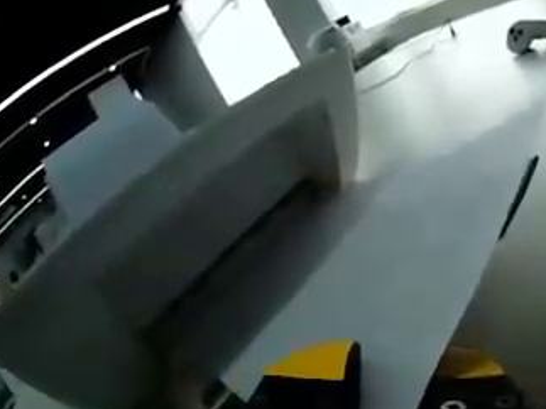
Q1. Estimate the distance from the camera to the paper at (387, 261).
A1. 19.3 cm.

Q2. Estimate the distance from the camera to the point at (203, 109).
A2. 522.2 cm.

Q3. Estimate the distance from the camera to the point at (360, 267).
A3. 20.9 cm.

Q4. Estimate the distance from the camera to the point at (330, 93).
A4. 33.1 cm.

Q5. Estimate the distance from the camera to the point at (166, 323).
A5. 32.4 cm.

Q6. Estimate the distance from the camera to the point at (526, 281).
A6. 14.7 cm.

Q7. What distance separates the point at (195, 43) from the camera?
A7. 428.1 cm.

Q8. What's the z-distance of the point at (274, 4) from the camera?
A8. 294.2 cm.

